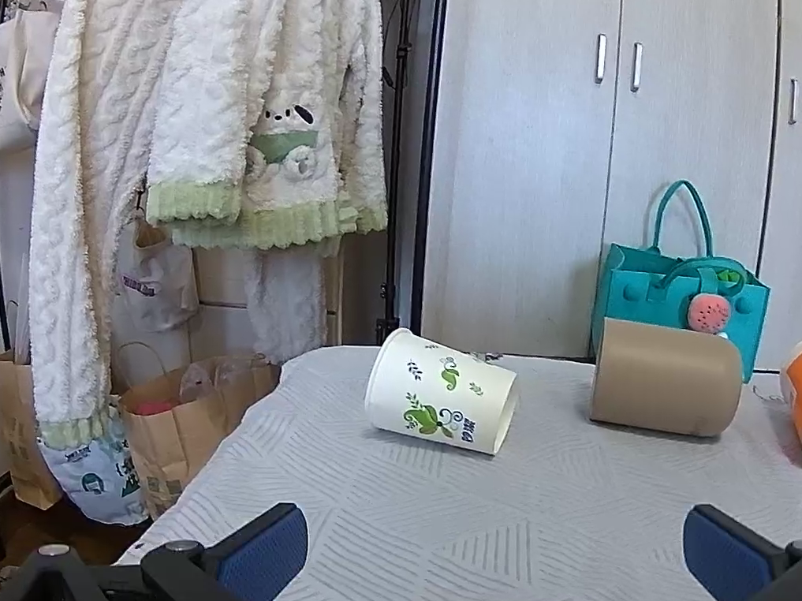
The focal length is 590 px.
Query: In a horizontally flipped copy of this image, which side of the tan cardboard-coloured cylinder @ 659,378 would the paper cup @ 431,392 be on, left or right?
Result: right
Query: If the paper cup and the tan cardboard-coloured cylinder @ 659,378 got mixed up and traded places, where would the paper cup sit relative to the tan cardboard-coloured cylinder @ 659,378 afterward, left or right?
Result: right
